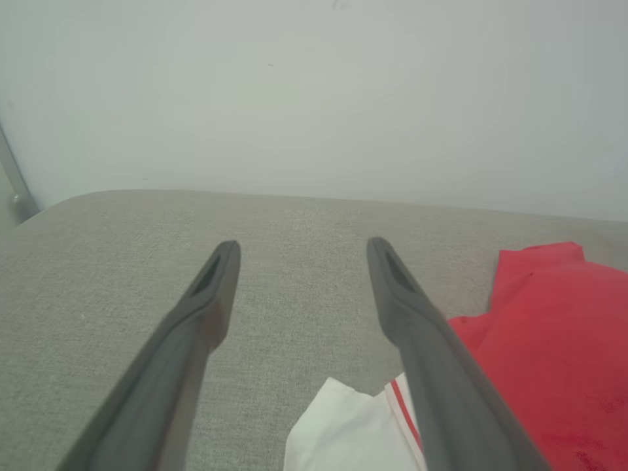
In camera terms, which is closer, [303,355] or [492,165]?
[303,355]

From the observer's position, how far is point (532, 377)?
0.206m

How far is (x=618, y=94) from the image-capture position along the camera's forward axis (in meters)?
0.520

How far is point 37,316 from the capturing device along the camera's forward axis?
0.833 feet

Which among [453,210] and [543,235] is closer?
[543,235]

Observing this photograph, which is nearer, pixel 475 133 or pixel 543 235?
pixel 543 235

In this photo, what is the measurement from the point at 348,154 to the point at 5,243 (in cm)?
51.0

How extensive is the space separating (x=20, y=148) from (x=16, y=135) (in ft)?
0.091

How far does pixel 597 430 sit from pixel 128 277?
368mm

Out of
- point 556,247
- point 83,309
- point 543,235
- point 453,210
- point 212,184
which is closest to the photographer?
point 83,309

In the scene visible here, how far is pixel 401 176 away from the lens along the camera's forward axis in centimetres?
61.9

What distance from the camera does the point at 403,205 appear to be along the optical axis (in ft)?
1.485

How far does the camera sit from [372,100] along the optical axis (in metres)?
0.547

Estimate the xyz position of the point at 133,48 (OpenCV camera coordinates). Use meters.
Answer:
(-0.304, -0.315, 0.519)

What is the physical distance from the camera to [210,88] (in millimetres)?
549

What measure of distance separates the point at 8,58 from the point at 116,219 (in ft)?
1.476

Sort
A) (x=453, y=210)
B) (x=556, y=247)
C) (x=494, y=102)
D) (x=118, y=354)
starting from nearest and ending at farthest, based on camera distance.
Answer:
(x=118, y=354) < (x=556, y=247) < (x=453, y=210) < (x=494, y=102)

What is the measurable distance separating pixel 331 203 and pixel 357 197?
0.685 feet

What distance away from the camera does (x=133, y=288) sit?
28.3cm

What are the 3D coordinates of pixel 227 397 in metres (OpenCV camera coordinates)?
(-0.055, 0.104, 0.207)

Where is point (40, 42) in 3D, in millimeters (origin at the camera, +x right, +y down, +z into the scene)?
(-470, -332, 517)

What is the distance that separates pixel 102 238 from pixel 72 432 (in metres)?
0.218

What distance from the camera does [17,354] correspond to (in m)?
0.225
